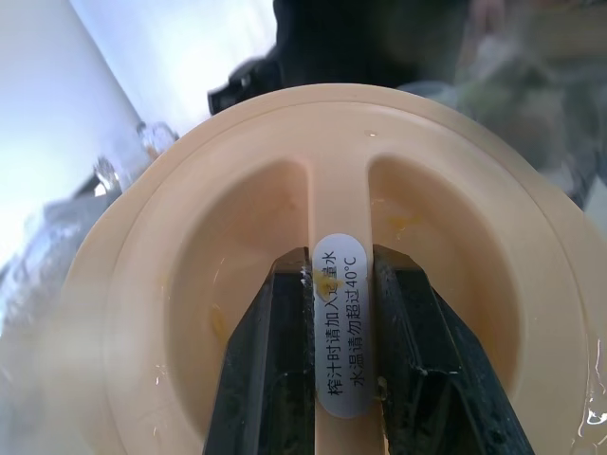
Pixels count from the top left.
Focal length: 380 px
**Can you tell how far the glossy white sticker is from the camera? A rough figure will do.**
0.08m.

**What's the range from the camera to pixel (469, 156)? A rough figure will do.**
0.11m.

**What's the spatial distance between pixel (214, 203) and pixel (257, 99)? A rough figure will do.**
0.04m.

